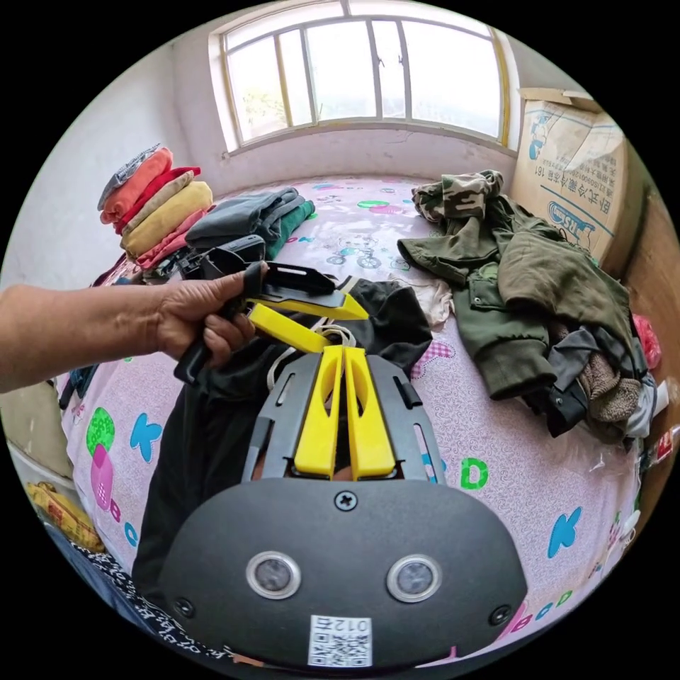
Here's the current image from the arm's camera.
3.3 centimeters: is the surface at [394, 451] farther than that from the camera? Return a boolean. true
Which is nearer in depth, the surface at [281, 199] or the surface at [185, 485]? surface at [185, 485]
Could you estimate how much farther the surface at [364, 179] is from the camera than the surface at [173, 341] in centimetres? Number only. 109.4
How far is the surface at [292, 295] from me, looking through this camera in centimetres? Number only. 19.3
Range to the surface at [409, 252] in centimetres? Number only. 45.2
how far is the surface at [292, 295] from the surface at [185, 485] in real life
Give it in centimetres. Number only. 29.3
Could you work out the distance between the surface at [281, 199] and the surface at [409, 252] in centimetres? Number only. 40.4
